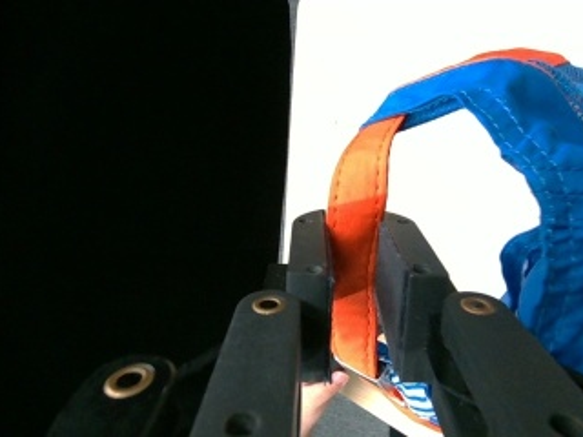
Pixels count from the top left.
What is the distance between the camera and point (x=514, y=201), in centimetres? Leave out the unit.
40.3

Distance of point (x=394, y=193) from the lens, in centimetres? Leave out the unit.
53.4

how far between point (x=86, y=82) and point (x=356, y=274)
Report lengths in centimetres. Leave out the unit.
106.2

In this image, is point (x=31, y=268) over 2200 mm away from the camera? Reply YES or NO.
NO.

